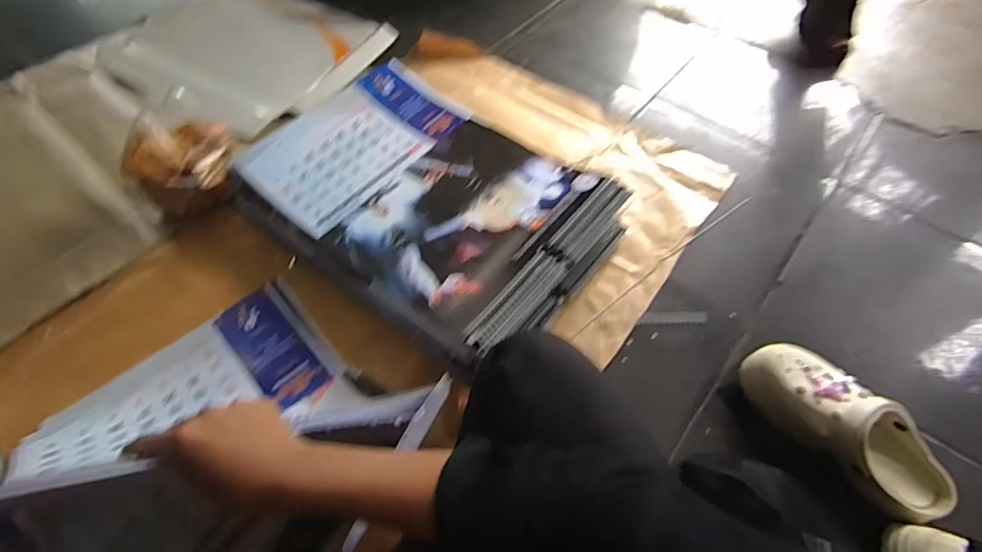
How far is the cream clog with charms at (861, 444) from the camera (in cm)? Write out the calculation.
Edges: (752, 352), (953, 511)
Physical span ~ 33.6 cm
Apparent span = sqrt((953 - 752)**2 + (511 - 352)**2) = 256 px
Focal length ~ 490 px
Distance from the camera = focal length * physical span / apparent span = 490 * 33.6 / 256 = 64.3 cm
